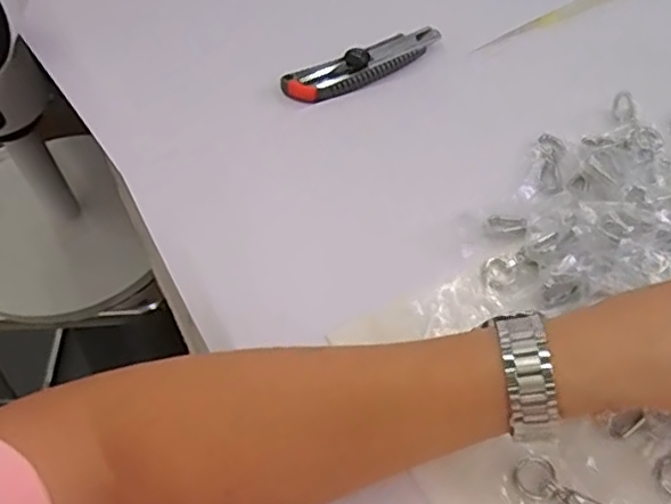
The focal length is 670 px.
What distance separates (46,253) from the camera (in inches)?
32.80

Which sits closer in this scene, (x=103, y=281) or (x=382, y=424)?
(x=382, y=424)

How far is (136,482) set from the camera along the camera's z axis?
31.2 centimetres

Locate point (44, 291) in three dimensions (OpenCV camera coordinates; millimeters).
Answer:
(-343, 46, 812)

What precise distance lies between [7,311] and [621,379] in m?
0.727

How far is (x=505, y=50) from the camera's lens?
59.5 cm

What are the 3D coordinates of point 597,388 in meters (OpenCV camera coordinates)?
(0.114, 0.059, 0.287)

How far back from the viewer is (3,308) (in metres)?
0.806

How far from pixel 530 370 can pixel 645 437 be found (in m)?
0.130

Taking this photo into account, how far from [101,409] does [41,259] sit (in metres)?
0.558

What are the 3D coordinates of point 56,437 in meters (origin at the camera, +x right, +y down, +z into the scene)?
(-0.131, 0.087, 0.325)

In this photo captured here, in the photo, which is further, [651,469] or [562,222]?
[562,222]

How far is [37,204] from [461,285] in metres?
0.632

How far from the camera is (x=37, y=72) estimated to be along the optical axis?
624mm

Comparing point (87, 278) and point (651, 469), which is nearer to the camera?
point (651, 469)

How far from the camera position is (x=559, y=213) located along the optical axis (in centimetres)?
45.7

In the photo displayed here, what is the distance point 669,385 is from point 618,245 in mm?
155

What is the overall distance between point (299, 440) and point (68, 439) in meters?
0.108

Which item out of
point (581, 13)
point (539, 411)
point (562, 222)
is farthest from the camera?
point (581, 13)

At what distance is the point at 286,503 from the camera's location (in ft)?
1.096

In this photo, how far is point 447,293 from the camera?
0.435 meters

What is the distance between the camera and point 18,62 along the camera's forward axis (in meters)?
0.601

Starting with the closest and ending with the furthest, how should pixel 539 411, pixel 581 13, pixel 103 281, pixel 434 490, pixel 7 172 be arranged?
pixel 539 411 < pixel 434 490 < pixel 581 13 < pixel 103 281 < pixel 7 172
